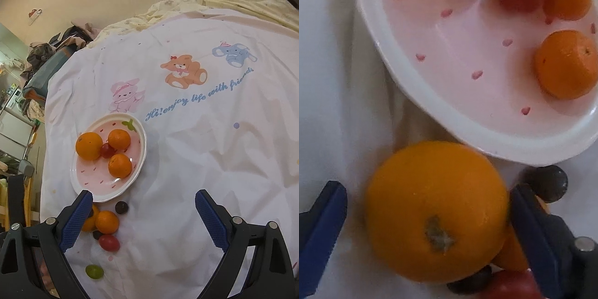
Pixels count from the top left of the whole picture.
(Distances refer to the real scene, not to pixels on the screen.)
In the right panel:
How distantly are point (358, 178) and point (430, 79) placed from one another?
5.7cm

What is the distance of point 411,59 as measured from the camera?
12.4 cm

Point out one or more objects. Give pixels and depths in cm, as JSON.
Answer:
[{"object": "big orange", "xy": [437, 210], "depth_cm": 9.6}, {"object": "red tomato", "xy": [512, 293], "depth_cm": 13.3}, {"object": "plate", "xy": [375, 13], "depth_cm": 10.9}]

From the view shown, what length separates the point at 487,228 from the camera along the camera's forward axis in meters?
0.103

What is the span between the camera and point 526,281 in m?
0.137

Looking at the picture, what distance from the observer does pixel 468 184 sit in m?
0.103

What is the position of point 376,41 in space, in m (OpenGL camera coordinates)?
(-0.029, 0.043, -0.105)

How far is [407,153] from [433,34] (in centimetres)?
7.2

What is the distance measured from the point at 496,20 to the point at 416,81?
80mm

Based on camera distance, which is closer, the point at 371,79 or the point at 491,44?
the point at 371,79

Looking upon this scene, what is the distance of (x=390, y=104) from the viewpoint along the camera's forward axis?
0.412 feet

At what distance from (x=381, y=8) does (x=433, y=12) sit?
0.040m

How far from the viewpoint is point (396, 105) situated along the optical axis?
127 mm

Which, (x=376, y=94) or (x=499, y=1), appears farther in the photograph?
(x=499, y=1)

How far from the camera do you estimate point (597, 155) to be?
0.185 m

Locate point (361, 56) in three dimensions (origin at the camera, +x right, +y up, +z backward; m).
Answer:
(-0.039, 0.042, -0.118)

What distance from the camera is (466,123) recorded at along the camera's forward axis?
13.0 centimetres

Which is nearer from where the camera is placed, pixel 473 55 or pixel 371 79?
pixel 371 79
